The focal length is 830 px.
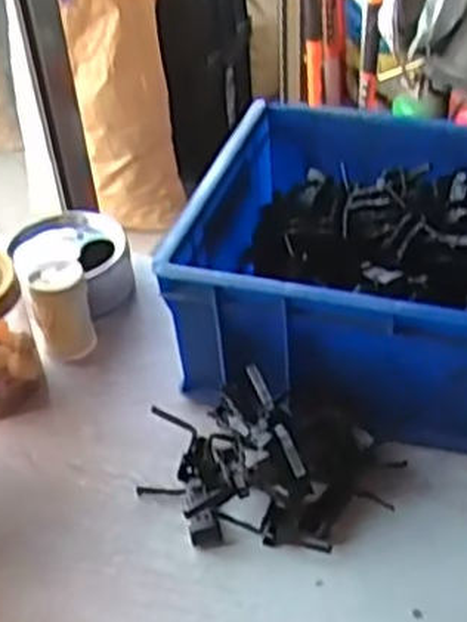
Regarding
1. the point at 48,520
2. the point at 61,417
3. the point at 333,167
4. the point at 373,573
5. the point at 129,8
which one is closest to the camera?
the point at 373,573

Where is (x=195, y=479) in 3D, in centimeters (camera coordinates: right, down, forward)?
(-2.7, 11.9, 57.7)

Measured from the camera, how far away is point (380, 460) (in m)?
0.575

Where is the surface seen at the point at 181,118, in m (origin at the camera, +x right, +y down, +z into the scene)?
(-0.126, -0.470, 2.159)

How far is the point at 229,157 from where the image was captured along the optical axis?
70.0 centimetres

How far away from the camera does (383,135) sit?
27.90 inches

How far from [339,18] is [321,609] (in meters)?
1.876

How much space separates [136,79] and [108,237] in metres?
1.342

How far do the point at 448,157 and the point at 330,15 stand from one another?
155.6cm

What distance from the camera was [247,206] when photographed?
0.734m

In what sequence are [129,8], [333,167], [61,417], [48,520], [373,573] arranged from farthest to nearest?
[129,8] > [333,167] > [61,417] > [48,520] > [373,573]

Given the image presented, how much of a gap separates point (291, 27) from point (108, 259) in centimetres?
138.8

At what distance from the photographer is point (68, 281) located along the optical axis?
673 mm

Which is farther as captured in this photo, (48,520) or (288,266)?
(288,266)

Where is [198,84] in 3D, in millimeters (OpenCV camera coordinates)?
(-82, -556, 2173)

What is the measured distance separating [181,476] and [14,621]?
14.5 centimetres

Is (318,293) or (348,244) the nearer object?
(318,293)

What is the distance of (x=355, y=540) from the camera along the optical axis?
1.753 feet

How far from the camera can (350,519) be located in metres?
0.545

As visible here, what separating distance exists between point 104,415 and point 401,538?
25.0 centimetres

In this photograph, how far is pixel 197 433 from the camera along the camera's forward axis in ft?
2.009

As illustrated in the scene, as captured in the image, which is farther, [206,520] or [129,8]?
[129,8]

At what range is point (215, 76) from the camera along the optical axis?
2.219 meters
